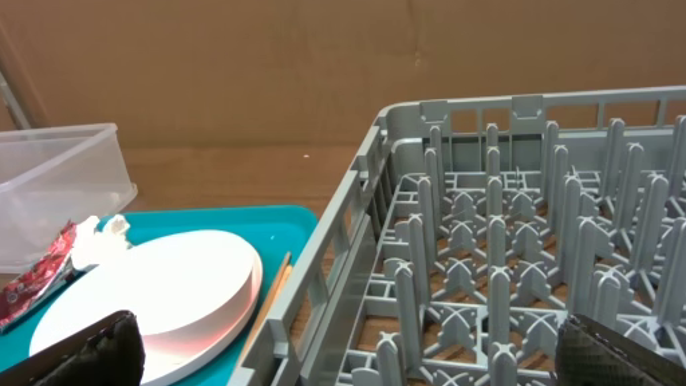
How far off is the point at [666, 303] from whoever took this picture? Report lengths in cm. around 26.7 cm
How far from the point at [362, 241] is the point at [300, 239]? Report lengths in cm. around 12.3 cm
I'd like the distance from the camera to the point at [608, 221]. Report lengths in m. around 0.380 m
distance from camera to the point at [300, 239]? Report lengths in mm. around 452 mm
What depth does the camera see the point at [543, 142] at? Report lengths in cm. around 43.5 cm
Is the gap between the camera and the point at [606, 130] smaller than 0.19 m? no
